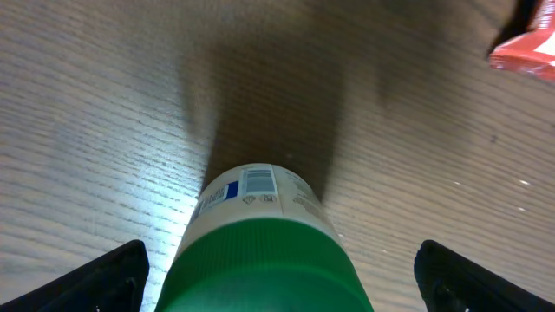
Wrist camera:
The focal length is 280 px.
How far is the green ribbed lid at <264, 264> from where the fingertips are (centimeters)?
2.7 centimeters
